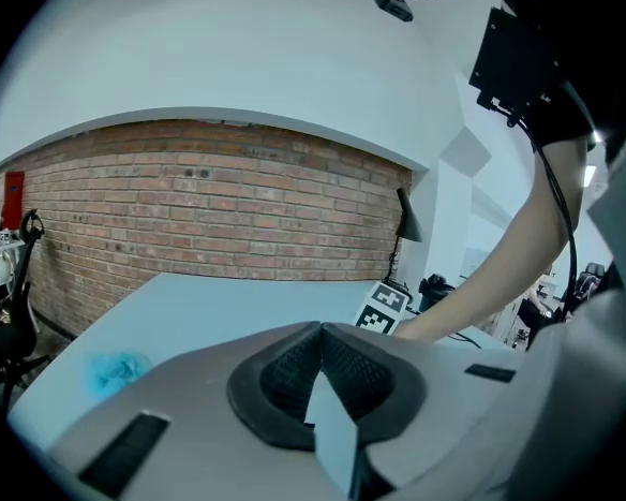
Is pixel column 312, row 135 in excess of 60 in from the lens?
Nope.
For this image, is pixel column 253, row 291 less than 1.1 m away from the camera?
Yep.
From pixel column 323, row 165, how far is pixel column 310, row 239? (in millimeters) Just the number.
353
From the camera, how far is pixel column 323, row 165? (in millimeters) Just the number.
691
